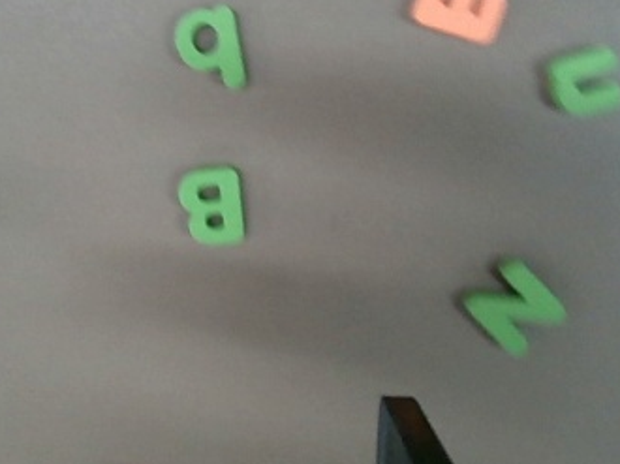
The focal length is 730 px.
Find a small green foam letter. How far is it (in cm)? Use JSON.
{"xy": [211, 192], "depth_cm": 30.4}
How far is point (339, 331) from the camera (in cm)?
31.4
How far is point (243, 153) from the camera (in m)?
0.30
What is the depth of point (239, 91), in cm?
29.8
